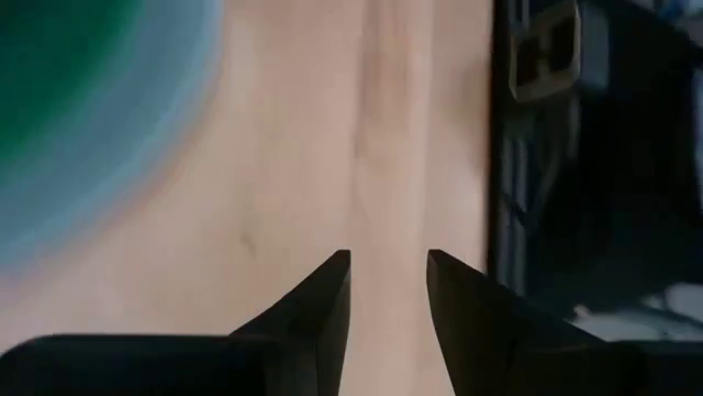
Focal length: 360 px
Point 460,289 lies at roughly 0.08m from the camera.
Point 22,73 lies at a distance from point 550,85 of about 0.26m.
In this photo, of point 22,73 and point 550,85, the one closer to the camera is point 22,73.
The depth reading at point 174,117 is 0.16m.
